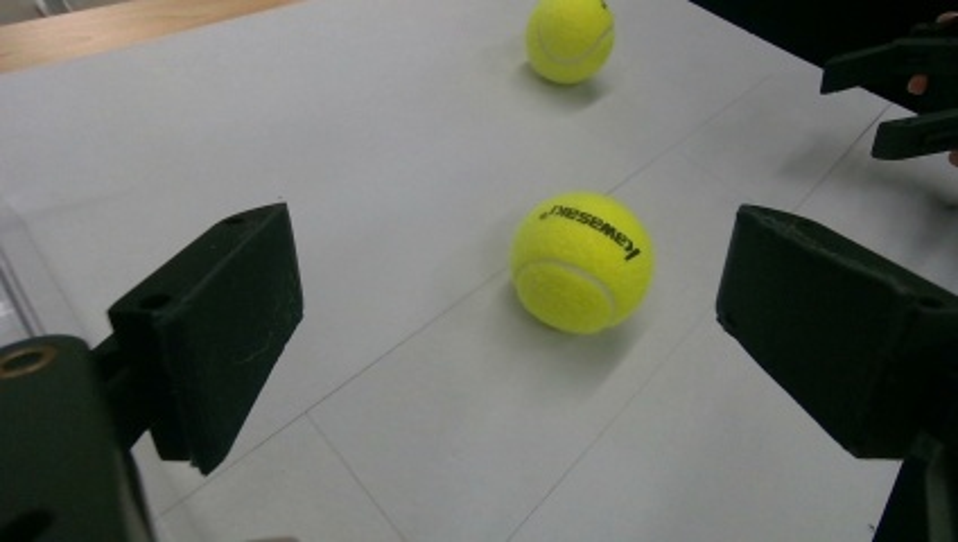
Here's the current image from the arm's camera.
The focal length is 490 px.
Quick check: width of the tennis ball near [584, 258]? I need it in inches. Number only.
2.4
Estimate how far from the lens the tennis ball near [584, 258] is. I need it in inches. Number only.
8.0
